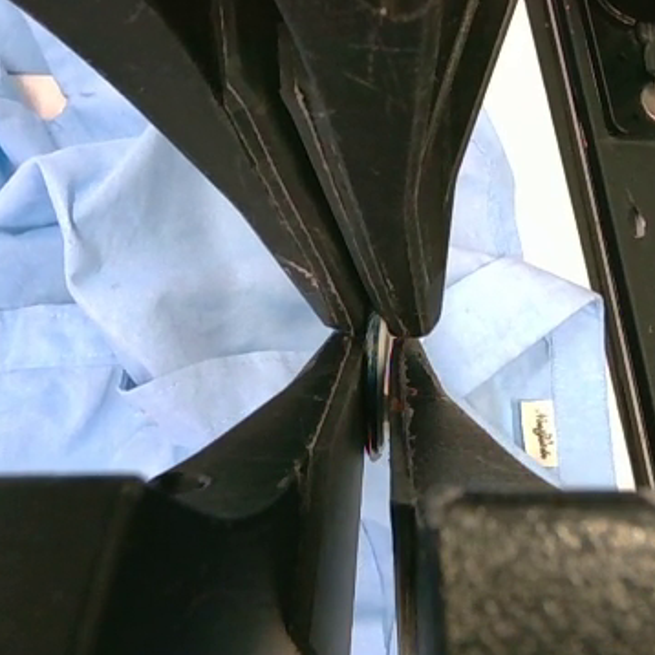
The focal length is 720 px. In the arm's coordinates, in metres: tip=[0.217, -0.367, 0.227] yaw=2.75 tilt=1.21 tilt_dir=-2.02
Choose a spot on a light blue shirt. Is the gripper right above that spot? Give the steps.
Light blue shirt: pixel (48, 302)
Where the gripper would land: (376, 347)
Error right in the picture: about -0.129 m
Error up in the picture: about 0.054 m
Picture right, in the arm's axes = (cos(yaw), sin(yaw)) = (cos(2.75), sin(2.75)) = (-0.924, 0.382)
Picture up, in the arm's axes = (-sin(yaw), cos(yaw)) = (-0.382, -0.924)
Move = error right * picture right + error up * picture up = -0.129 * (-0.924, 0.382) + 0.054 * (-0.382, -0.924) = (0.099, -0.099) m
Target = tip + move = (0.217, -0.367) + (0.099, -0.099) = (0.316, -0.466) m
Length of the move = sqrt(0.099^2 + (-0.099)^2) = 0.140 m
Lined up (within 0.02 m)? 0.140 >= 0.02, so no
